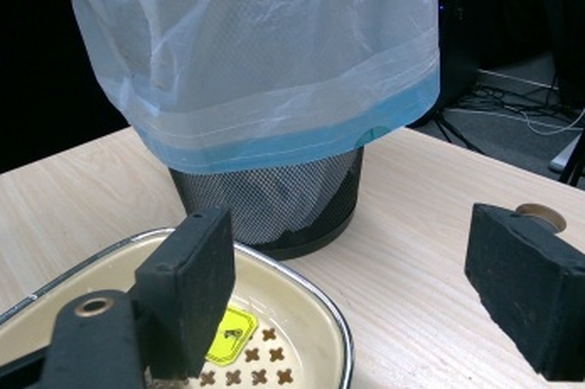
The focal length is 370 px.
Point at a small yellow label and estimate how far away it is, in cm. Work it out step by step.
Location: (238, 325)
Endpoints: (219, 363), (244, 312)
Apparent size = √((244 - 219)² + (363 - 312)²) = 57 px
True size ≈ 2.6 cm
Depth = focal length · true size / apparent size = 370 · 2.6 / 57 = 16.9 cm
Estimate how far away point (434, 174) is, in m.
0.461
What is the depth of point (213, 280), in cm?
8.3
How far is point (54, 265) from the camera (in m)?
0.353
